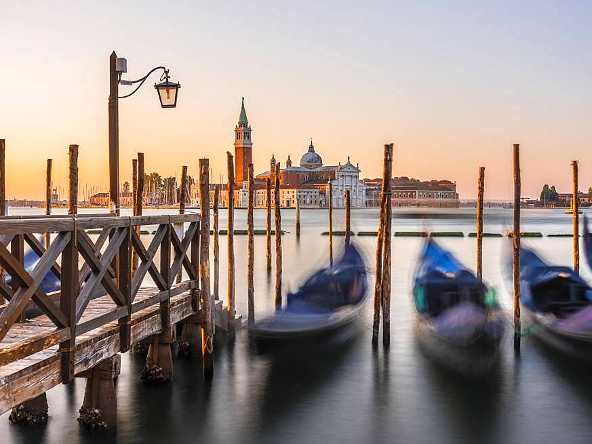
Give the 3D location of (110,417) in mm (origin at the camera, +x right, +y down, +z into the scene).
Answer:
(-1363, 1443, 4944)

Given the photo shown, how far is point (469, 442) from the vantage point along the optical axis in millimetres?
5373

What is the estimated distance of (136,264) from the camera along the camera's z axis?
8485mm

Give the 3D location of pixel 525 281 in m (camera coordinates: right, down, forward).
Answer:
(3.01, 0.78, 8.67)

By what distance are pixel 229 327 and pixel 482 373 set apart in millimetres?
3174

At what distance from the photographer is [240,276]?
1732 cm

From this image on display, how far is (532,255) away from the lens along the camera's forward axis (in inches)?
374

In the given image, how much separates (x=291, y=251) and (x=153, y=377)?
67.7 feet

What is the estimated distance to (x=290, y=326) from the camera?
7.51 meters

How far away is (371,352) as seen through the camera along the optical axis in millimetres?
8033

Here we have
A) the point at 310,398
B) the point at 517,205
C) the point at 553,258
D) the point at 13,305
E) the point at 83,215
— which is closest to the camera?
the point at 13,305

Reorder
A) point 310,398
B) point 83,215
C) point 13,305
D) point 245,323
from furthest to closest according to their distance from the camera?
point 245,323, point 310,398, point 83,215, point 13,305

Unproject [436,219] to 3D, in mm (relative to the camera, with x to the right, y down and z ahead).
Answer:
(13780, -197, 65202)

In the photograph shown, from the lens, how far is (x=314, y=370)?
7213 millimetres

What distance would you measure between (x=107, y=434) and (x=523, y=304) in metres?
5.68

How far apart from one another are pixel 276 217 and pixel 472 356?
4.20m

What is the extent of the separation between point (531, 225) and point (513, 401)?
4757 cm

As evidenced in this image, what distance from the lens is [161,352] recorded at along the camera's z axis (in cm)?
619

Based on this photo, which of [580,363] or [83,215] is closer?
[83,215]

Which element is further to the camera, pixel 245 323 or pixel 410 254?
pixel 410 254

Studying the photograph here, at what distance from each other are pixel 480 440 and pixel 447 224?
50.1 metres

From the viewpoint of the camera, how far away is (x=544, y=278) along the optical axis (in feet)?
26.9

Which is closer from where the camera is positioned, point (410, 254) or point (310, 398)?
point (310, 398)
